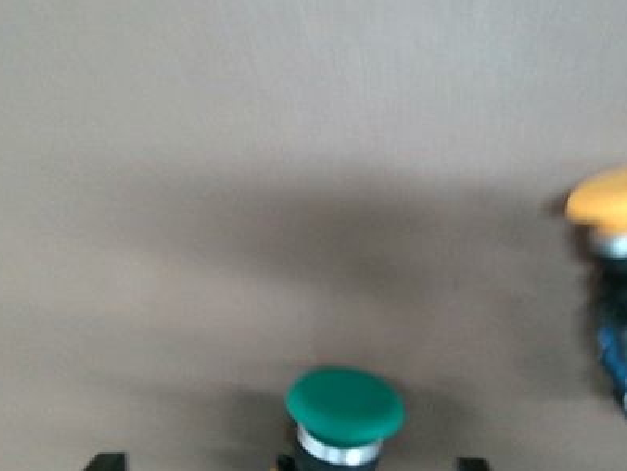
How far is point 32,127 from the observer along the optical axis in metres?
0.217

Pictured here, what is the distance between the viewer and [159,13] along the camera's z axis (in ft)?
0.668

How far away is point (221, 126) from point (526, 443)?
0.154 meters

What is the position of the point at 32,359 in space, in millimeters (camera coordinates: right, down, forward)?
(-107, 47, 235)

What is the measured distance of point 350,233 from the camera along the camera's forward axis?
20.9cm

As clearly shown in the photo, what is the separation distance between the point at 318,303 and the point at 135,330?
6.9 centimetres

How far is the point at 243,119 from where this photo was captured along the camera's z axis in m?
0.207

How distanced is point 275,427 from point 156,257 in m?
0.076

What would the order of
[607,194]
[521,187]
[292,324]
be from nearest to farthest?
1. [607,194]
2. [521,187]
3. [292,324]

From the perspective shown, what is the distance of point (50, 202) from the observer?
22.2 cm

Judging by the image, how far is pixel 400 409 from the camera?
0.197m

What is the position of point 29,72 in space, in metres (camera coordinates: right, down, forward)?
(-0.097, -0.056, 0.214)

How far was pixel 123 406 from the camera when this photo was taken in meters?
0.234

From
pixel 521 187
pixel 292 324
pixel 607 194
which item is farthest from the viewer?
pixel 292 324

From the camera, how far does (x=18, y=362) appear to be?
0.236 m

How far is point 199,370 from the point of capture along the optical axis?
0.227 m

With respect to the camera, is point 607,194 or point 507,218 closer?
point 607,194

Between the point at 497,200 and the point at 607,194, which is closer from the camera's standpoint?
the point at 607,194

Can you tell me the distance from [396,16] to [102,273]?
13.5cm

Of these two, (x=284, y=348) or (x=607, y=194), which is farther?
(x=284, y=348)

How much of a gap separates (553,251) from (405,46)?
8.2 cm

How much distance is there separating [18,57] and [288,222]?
10.7 cm

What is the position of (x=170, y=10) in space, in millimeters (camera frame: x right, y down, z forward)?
(-46, -73, 203)
